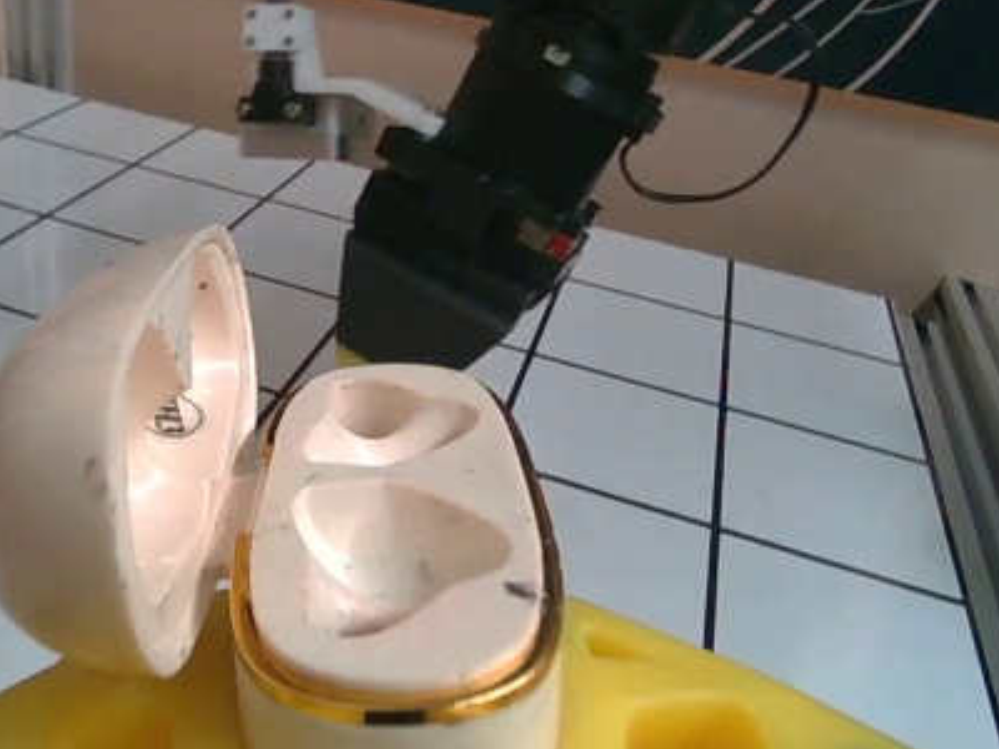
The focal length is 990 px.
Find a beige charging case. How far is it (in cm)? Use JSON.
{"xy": [378, 528], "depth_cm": 7.3}
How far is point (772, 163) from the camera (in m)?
0.652
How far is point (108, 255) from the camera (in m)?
0.562
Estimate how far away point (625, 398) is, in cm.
49.7
